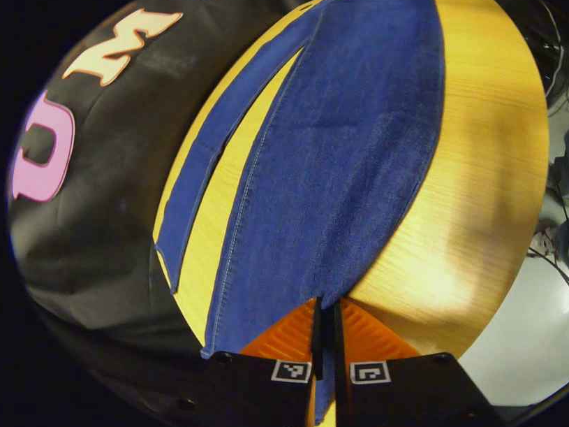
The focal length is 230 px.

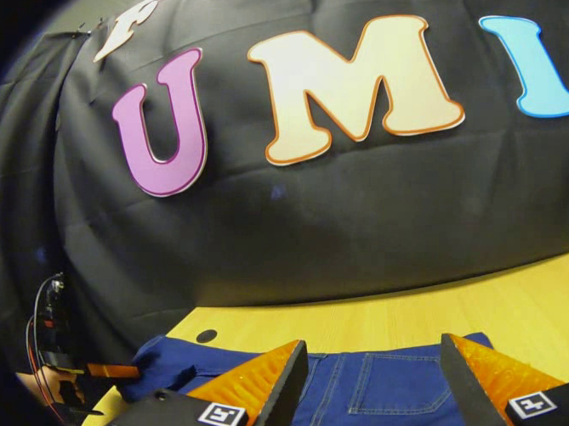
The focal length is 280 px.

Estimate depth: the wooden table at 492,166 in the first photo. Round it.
0.08 meters.
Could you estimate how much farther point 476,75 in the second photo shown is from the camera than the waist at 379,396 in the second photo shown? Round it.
0.11 meters.
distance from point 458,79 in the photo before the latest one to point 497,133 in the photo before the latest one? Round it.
0.06 meters.
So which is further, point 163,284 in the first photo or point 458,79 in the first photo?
Point 163,284 in the first photo.
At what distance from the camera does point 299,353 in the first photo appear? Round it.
0.08 meters.
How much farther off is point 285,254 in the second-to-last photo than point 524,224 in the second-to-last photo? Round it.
0.11 meters.
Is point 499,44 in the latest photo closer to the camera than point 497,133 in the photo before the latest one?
No.
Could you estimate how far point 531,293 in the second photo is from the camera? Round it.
0.31 meters.
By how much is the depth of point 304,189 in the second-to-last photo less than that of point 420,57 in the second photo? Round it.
0.20 meters.
